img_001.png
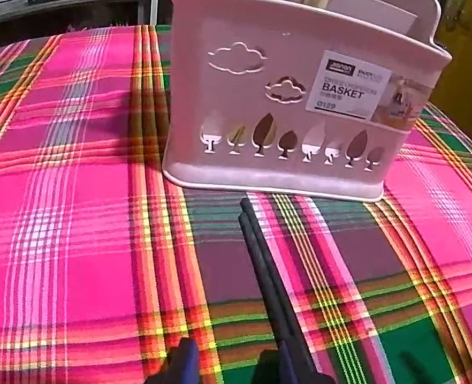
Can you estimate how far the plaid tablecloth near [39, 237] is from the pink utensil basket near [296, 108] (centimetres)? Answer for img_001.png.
14.7 cm
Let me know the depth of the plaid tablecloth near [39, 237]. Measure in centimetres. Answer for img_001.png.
14.6 cm
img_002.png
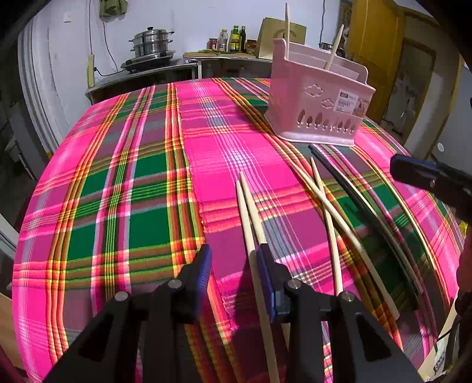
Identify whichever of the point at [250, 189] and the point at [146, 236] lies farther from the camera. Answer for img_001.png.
the point at [250, 189]
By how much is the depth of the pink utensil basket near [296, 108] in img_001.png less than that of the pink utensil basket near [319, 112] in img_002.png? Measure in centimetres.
3.7 cm
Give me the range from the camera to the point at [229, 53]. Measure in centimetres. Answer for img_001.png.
14.3 cm
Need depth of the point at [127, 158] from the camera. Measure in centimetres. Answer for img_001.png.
20.3 cm
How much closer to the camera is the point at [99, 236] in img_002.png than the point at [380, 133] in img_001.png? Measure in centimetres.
4.8 cm
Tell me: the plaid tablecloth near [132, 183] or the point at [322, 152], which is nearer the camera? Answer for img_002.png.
the plaid tablecloth near [132, 183]
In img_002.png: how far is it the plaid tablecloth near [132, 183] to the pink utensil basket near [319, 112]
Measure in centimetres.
24.3 cm
